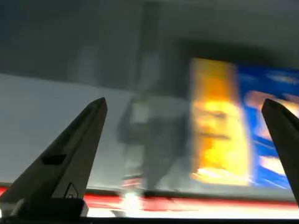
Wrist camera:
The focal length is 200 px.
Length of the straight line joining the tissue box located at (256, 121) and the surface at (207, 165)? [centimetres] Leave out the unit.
7.9

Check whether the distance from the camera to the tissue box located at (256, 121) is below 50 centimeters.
Yes

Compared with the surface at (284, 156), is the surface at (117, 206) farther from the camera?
Yes

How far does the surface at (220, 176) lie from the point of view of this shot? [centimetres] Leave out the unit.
21.7

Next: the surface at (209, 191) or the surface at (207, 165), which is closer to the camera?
surface at (207, 165)

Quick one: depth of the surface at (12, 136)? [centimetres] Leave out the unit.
27.4

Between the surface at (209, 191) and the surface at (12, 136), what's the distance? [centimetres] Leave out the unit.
26.4

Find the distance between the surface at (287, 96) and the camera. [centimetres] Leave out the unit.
23.6

